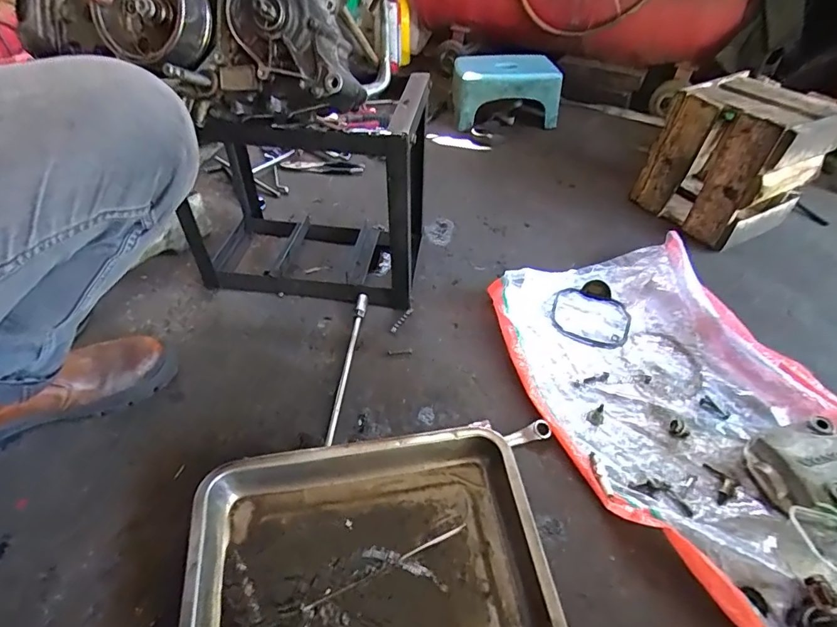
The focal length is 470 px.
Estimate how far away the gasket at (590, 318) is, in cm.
78.1
